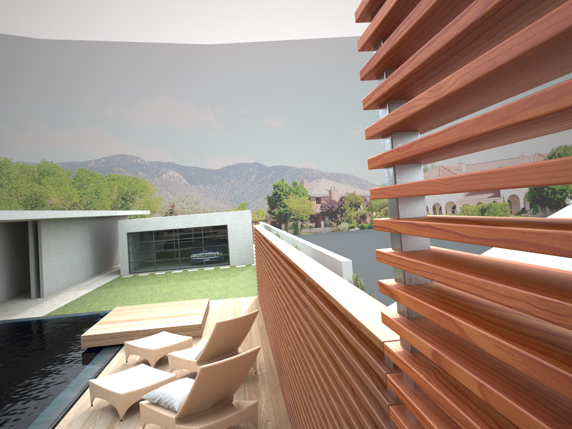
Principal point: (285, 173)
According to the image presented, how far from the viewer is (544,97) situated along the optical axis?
60 cm

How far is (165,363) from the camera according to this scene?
7159 millimetres

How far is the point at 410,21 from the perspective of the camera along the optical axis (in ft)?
3.32

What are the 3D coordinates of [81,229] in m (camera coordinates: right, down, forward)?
(-9.97, 2.77, 24.11)

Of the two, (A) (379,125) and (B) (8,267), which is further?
(B) (8,267)

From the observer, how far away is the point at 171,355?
6.56 meters

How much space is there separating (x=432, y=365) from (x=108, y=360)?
24.6ft

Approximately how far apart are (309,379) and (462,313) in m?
2.40

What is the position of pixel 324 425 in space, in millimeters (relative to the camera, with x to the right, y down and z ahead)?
(203, 1335, 2613)

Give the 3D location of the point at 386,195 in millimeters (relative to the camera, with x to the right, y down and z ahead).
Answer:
(255, 57, 1248)

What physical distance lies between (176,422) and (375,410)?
11.8 feet

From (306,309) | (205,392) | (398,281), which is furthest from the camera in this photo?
(205,392)

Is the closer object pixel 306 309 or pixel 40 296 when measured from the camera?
pixel 306 309

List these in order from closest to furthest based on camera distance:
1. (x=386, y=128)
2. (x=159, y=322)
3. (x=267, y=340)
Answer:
(x=386, y=128), (x=267, y=340), (x=159, y=322)

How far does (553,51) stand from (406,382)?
0.96m

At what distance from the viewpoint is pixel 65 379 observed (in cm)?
682

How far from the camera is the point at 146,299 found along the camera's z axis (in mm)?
16672

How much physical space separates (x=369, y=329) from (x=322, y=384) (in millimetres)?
1222

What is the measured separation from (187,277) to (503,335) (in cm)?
2230

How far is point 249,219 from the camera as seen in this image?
2589 centimetres

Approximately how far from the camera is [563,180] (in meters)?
0.57

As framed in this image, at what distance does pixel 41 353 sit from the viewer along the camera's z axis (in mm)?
8285

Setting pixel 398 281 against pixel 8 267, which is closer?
pixel 398 281
